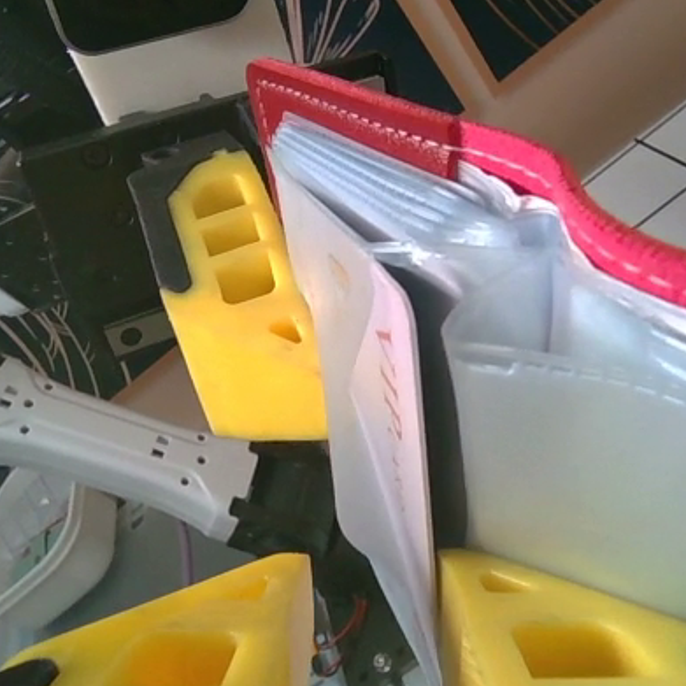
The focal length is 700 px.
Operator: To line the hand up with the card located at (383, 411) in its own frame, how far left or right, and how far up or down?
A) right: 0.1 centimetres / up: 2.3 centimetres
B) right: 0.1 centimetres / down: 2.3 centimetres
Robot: A) right: 0.1 centimetres / up: 2.3 centimetres
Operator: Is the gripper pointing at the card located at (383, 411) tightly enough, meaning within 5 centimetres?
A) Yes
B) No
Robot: A) Yes
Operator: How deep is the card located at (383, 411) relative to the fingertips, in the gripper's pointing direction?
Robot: 0.8 centimetres
